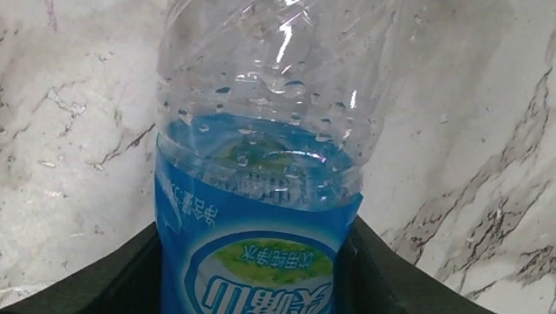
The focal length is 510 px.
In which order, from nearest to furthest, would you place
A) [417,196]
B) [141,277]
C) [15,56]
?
1. [141,277]
2. [15,56]
3. [417,196]

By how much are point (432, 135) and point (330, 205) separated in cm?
7.8

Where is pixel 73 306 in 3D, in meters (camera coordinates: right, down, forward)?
(-0.032, 0.024, 0.080)

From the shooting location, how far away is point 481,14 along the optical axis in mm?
168

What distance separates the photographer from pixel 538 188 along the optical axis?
0.19m

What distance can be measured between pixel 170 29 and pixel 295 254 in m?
0.09

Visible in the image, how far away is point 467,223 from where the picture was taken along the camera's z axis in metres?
0.19

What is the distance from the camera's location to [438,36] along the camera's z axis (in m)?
0.17

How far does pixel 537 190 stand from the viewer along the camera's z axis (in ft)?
0.62

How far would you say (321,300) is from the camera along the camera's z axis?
11.8cm

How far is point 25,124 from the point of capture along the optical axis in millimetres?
160

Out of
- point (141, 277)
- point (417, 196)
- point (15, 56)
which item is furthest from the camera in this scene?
point (417, 196)

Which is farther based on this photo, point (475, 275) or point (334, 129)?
point (475, 275)

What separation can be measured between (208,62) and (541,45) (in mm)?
114

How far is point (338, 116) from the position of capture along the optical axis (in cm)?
16.9

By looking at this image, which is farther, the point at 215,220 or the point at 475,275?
the point at 475,275

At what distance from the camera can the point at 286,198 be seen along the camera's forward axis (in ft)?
0.36

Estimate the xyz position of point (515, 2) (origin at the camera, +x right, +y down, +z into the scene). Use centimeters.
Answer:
(7.9, -5.1, 16.9)

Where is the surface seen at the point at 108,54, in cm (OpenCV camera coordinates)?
(-5.2, -3.2, 15.8)

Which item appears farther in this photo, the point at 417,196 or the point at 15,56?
the point at 417,196

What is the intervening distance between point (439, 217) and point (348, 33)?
0.07 metres

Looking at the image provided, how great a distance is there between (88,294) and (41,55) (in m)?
0.10
